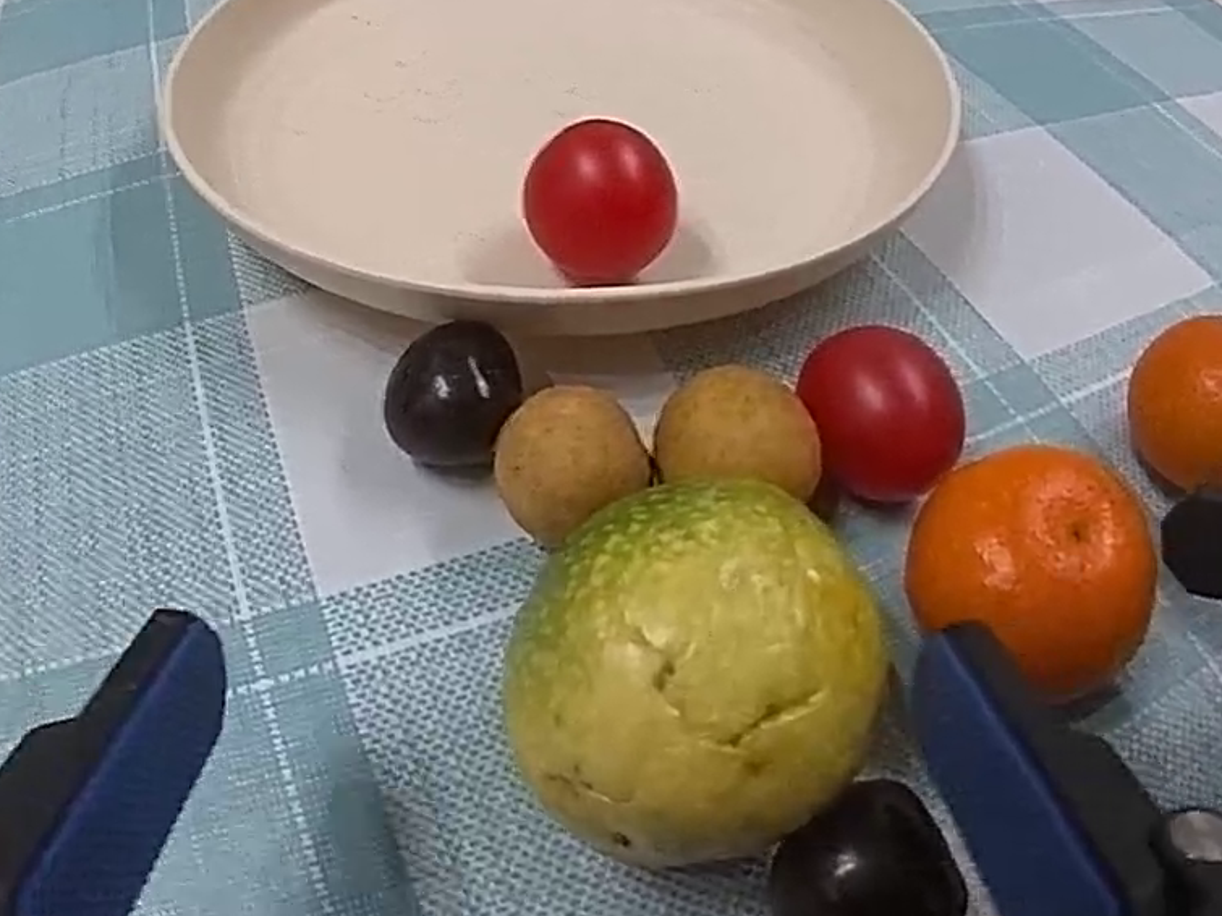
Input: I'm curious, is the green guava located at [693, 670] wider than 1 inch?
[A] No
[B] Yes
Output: [B]
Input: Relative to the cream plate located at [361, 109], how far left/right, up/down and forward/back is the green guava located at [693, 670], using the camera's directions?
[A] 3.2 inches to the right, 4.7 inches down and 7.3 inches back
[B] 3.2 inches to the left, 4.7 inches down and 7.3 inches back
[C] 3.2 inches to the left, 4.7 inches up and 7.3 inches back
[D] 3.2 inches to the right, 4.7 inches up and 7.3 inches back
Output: [A]
